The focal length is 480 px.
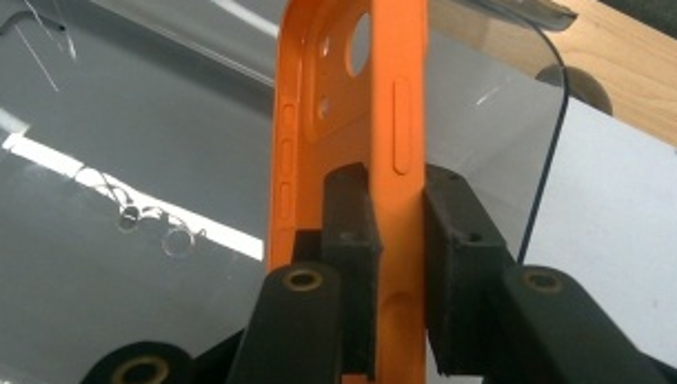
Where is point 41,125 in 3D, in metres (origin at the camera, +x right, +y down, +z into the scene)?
(-0.124, -0.028, 0.202)

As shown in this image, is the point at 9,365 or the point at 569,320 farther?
the point at 9,365

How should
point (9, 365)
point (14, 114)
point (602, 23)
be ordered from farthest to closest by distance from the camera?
point (602, 23) → point (14, 114) → point (9, 365)

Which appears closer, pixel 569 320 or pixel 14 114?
pixel 569 320

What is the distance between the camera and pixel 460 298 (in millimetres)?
76

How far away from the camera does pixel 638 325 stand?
0.220 meters

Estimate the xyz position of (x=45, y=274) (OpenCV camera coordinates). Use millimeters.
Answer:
(-111, 31, 185)

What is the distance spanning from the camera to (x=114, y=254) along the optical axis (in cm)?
19.1

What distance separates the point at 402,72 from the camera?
0.315 ft

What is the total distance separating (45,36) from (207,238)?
0.389 feet

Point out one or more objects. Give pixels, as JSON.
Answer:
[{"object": "orange phone case", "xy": [365, 83]}]

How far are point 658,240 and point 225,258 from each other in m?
0.209

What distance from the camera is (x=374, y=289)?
76 mm

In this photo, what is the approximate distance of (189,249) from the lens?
197 mm

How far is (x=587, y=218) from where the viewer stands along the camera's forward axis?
233mm

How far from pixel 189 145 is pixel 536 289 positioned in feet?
0.567

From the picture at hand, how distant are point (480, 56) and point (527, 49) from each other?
3.2 cm

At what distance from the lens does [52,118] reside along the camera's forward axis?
0.668 feet
